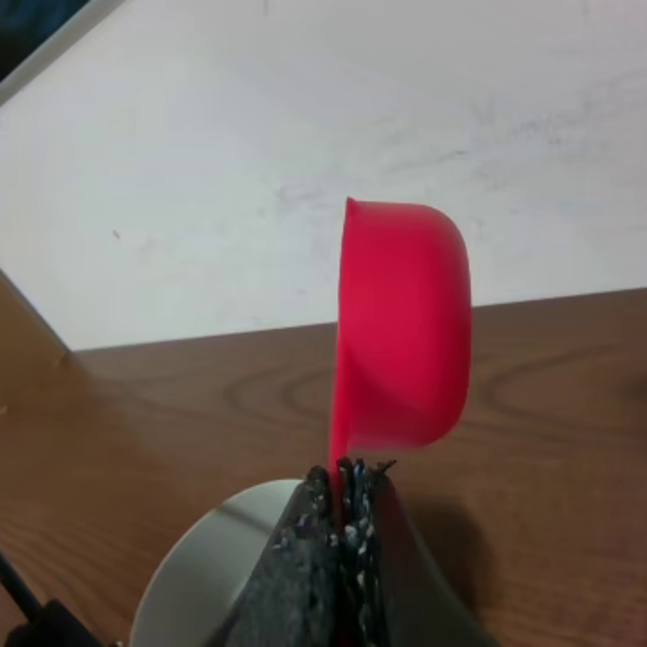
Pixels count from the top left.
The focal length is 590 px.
gripper approach distance the scoop ... 1.6 cm
TCP vertical move in camera frame for the scoop ... up
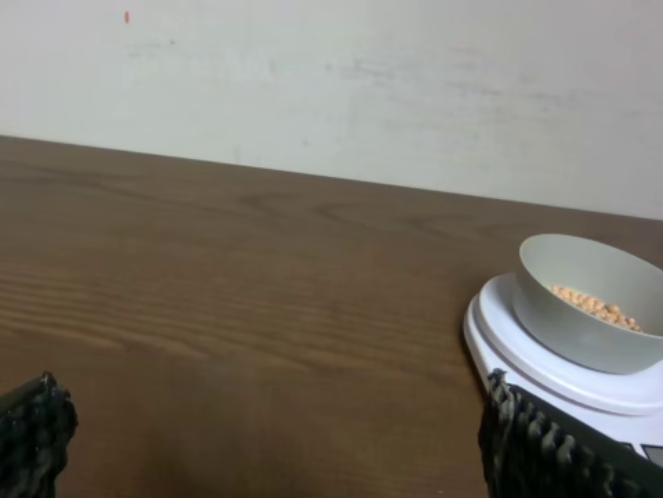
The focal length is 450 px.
gripper approach distance the bowl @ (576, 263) ... 24.9 cm
TCP vertical move in camera frame for the scale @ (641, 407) ... down
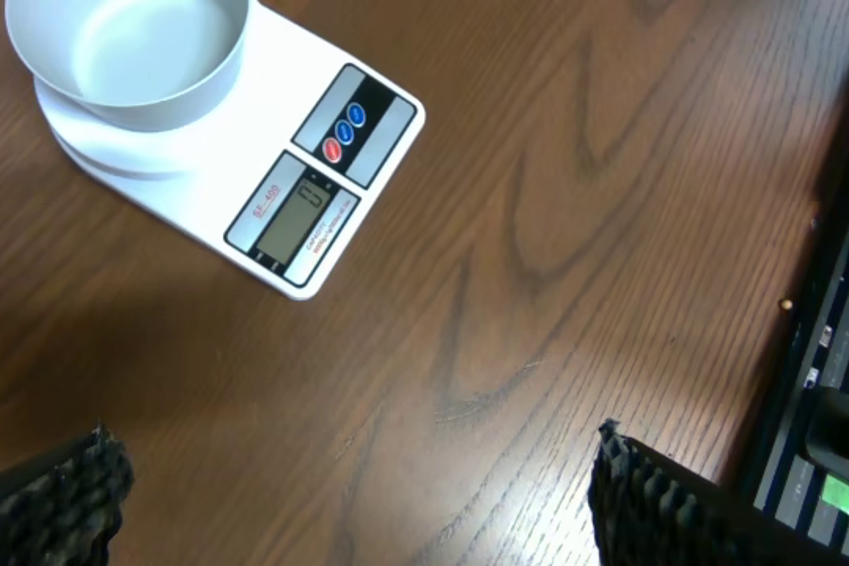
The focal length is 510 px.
gripper approach distance the white scale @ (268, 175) ... 23.0 cm
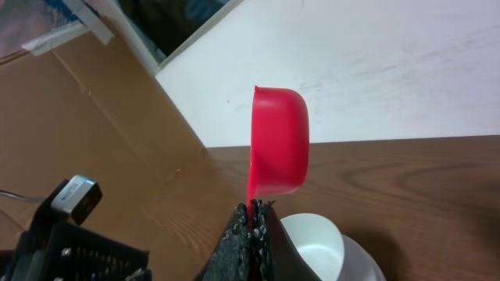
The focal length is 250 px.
gripper approach distance the scoop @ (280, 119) ... 2.1 cm
